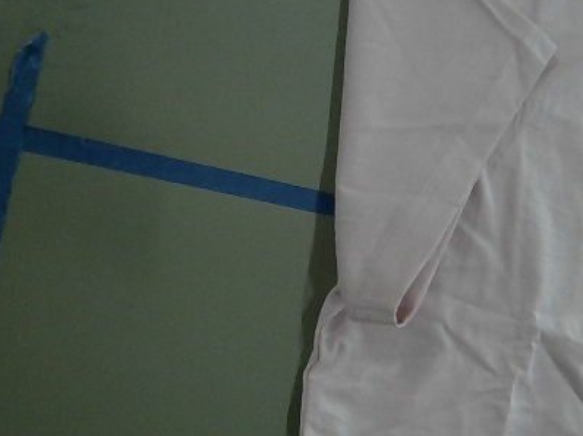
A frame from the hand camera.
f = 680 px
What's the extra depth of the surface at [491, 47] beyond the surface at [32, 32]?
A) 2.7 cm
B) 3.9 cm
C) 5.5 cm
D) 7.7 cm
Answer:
C
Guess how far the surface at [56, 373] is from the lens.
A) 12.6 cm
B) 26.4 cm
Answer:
B
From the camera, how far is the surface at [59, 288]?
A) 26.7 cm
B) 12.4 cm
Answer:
A
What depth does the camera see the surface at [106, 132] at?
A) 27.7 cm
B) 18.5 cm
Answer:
A
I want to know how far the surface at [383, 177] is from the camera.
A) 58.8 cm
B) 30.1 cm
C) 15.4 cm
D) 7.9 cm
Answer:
B
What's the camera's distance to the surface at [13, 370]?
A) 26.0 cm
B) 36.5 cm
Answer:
A
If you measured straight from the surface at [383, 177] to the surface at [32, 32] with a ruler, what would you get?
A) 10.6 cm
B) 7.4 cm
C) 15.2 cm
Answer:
C
